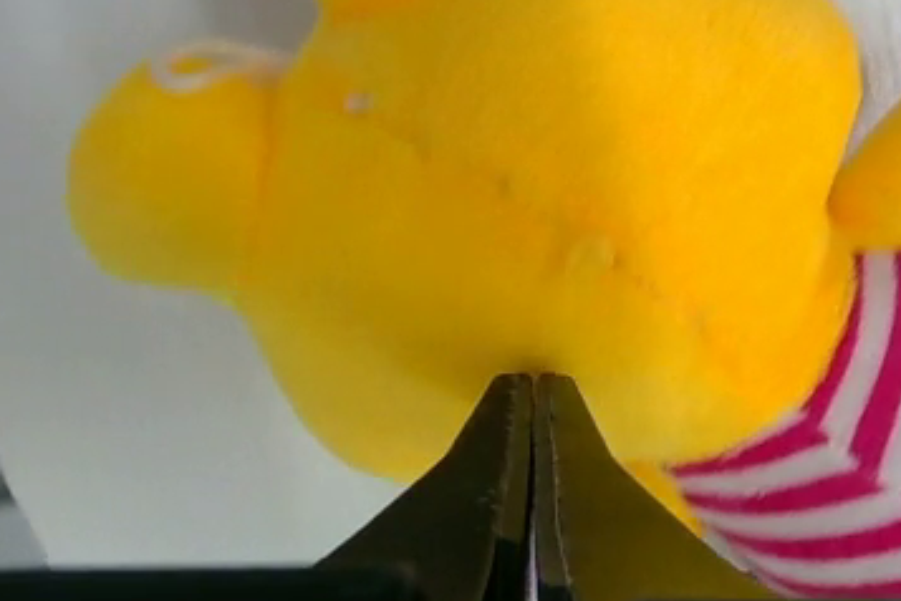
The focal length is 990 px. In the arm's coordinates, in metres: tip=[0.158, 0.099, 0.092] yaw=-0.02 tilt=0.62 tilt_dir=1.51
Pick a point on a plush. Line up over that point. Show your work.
Plush: at (546, 147)
Spot straight below the gripper: (527, 269)
Gap right in the image ≈ 0.001 m
Gap up in the image ≈ 0.038 m
Image right, in the arm's axes = (cos(yaw), sin(yaw)) = (cos(-0.02), sin(-0.02)) = (1.000, -0.020)
Image up, in the arm's axes = (-sin(yaw), cos(yaw)) = (0.020, 1.000)
Move = gap right × image right + gap up × image up = 0.001 × (1.000, -0.020) + 0.038 × (0.020, 1.000) = (0.002, 0.038) m
Target = tip + move = (0.158, 0.099) + (0.002, 0.038) = (0.160, 0.137) m
Distance to move = √(0.002² + 0.038²) = 0.038 m
Lined up already (within 0.02 m)? 0.038 ≥ 0.02, so no
